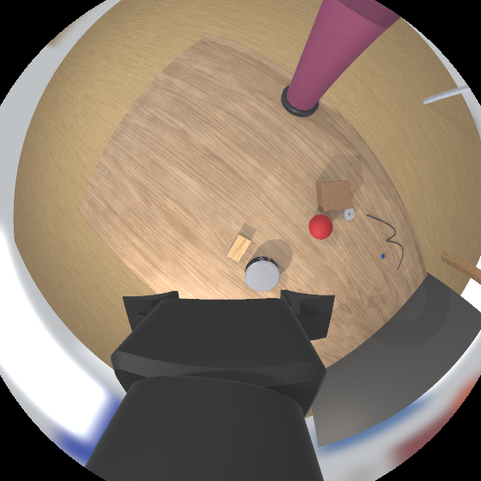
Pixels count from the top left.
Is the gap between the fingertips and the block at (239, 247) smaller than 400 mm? Yes
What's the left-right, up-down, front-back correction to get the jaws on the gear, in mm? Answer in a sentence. The three-part move needed to put the fingertips on the gear is 276 mm right, 87 mm up and 231 mm forward.
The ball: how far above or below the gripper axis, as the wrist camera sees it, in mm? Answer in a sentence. Seen from the wrist camera, the ball sits off the gripper axis vertically, at 54 mm up.
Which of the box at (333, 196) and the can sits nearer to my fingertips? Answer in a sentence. Between the box at (333, 196) and the can, the end effector is closest to the can.
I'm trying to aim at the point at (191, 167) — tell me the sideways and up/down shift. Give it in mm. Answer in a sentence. The in-plane displacement between the gripper axis and the point at (191, 167) amounts to 100 mm left and 192 mm up.
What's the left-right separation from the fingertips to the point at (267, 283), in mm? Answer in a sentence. The arm's lateral step to align the jaws with the point at (267, 283) is 77 mm right.
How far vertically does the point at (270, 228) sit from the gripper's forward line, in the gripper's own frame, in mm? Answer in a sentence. Looking through the wrist camera, the vertical separation between the gripper's forward line and the point at (270, 228) is 48 mm up.
